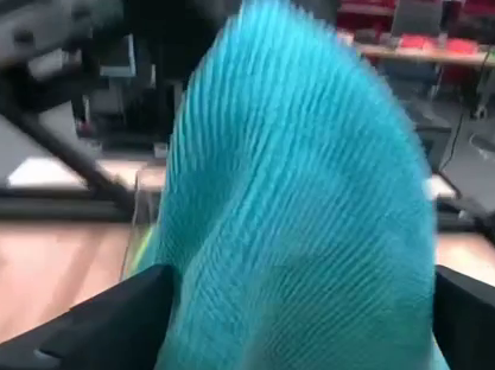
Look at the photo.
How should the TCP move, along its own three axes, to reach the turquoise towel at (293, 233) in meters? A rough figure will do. 0.00 metres to the left, 0.02 metres up and 0.02 metres back to get there.
